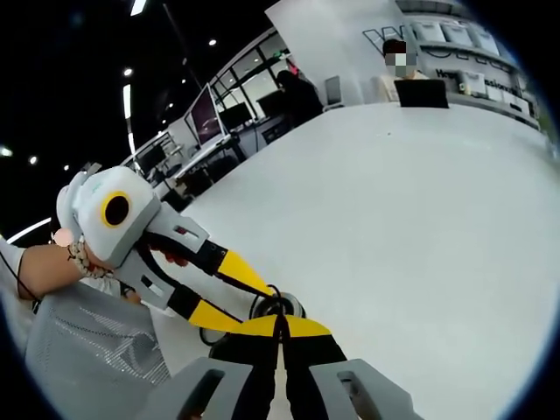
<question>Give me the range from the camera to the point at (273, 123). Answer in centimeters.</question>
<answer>191 centimeters or so.</answer>
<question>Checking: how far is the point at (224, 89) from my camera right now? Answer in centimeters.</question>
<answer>329 centimeters, roughly.</answer>
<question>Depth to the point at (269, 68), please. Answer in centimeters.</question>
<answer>I'd say 260 centimeters.</answer>
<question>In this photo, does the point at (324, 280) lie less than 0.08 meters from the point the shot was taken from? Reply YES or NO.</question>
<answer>NO.</answer>
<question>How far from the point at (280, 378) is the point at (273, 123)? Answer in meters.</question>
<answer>Just about 2.21 meters.</answer>
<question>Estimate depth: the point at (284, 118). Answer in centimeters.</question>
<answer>The depth is 192 centimeters.</answer>
